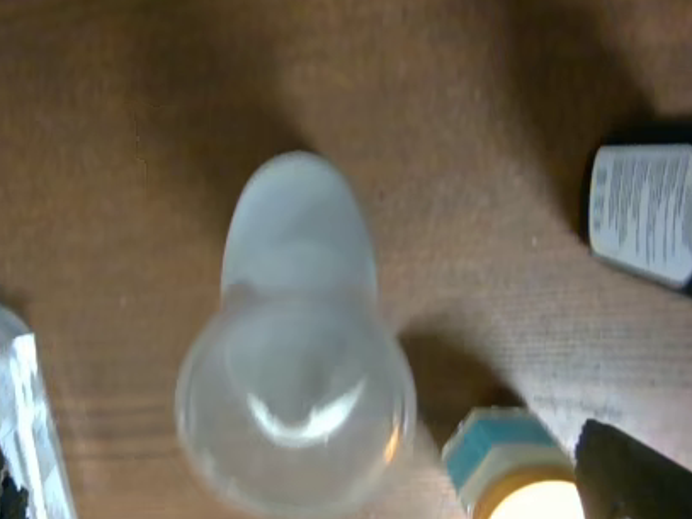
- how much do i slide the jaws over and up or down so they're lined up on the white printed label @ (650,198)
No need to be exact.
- right 0.11 m and up 0.02 m
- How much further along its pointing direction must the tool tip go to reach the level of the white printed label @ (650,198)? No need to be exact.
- 0.07 m
